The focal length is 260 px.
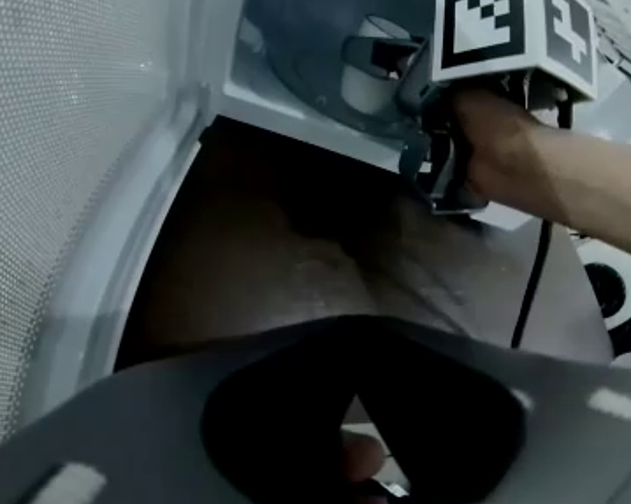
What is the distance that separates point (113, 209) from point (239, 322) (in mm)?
104

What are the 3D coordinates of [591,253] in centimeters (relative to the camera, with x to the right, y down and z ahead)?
(76.7, 5.1, 52.5)

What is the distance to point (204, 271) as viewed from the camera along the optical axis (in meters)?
0.188

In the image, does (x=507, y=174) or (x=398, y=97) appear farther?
(x=398, y=97)

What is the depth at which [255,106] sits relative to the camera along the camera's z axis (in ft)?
0.724

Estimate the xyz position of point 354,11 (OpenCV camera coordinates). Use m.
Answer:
(0.049, -0.374, 0.305)

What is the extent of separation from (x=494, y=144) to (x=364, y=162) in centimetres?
16.9

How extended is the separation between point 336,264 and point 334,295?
0.090ft

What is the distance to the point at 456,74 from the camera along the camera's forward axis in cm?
11.8

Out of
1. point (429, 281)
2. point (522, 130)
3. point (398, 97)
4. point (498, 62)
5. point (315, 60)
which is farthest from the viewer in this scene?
point (315, 60)

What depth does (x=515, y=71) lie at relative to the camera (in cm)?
9.1

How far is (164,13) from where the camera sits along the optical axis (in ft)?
0.314

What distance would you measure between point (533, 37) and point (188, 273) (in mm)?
249

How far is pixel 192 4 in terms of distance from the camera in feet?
0.356

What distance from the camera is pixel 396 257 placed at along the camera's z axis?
0.247 metres

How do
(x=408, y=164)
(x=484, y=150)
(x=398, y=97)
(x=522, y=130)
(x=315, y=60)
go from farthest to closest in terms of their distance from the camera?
1. (x=315, y=60)
2. (x=408, y=164)
3. (x=398, y=97)
4. (x=484, y=150)
5. (x=522, y=130)

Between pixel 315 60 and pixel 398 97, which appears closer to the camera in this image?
pixel 398 97

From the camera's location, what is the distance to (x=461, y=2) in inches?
3.89

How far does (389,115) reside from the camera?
0.861 ft

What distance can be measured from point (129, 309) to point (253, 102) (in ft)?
0.636

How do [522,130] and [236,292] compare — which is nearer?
[522,130]

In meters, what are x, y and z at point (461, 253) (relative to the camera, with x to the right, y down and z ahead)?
(0.166, 0.007, 0.280)

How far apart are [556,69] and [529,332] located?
29.8 centimetres
